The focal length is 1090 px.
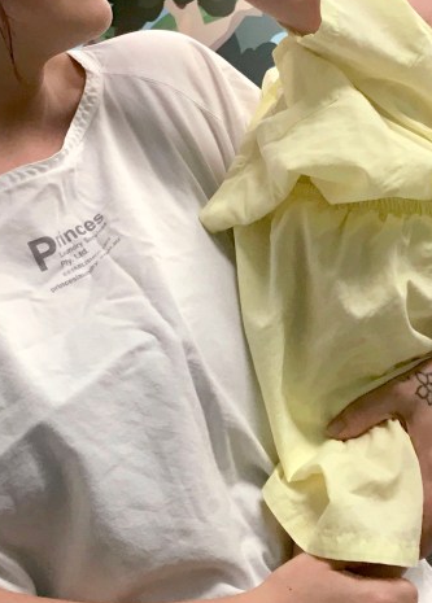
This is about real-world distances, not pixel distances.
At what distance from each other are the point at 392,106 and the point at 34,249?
358 mm

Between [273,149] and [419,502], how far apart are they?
1.06 ft

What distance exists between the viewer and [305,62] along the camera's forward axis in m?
1.00

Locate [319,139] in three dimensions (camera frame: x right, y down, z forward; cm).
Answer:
(9, -14, 94)

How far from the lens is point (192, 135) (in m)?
1.03

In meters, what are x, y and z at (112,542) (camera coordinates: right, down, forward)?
(-0.08, 0.19, 0.84)

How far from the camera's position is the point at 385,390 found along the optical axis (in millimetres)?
971

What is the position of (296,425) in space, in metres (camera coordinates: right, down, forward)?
(0.07, 0.11, 0.94)

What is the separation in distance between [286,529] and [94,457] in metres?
0.18

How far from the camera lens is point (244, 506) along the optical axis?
915 millimetres

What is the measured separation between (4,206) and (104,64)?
218 millimetres

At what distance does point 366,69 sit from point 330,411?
307 mm

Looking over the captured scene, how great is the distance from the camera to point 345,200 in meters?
0.95

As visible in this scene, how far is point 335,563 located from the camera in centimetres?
88

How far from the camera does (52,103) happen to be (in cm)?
101

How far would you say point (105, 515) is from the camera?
833mm

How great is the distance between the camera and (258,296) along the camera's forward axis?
3.13 feet

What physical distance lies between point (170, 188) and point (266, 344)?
0.56ft
